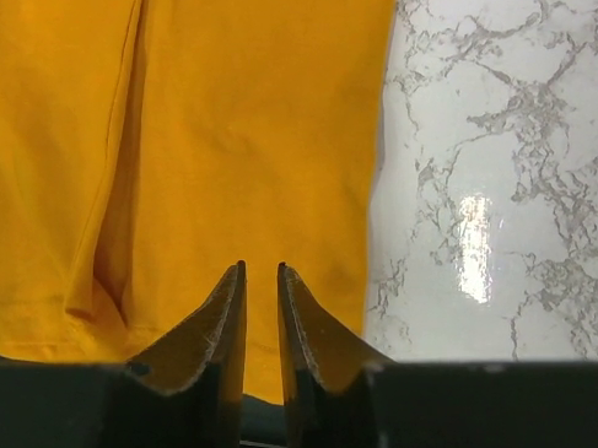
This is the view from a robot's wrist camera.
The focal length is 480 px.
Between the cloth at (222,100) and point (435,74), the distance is 9 cm.
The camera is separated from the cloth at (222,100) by 20 cm.
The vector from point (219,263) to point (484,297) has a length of 11 cm.
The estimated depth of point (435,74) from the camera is 19 cm.
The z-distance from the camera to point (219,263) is 20 cm.
